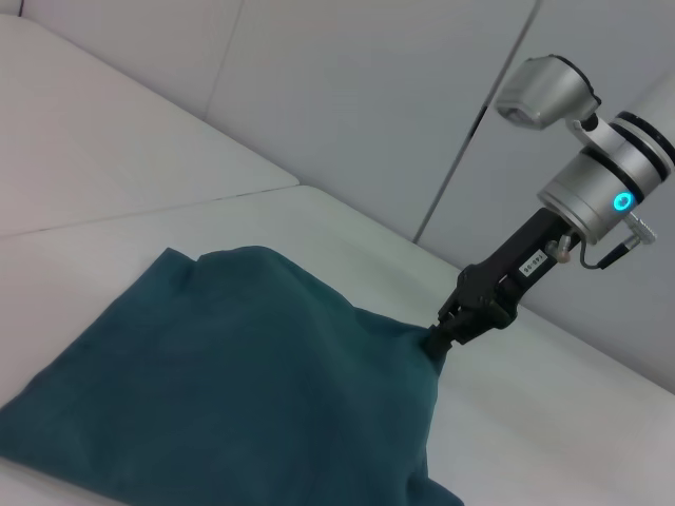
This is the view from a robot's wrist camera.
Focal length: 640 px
Depth-wise, of point <562, 470> and point <378, 85>, the nearer is point <562, 470>.
Out of point <246, 383> and point <452, 260>, the one further from the camera is point <452, 260>.
As for point <77, 57> and point <473, 127>, the farther away is point <77, 57>.
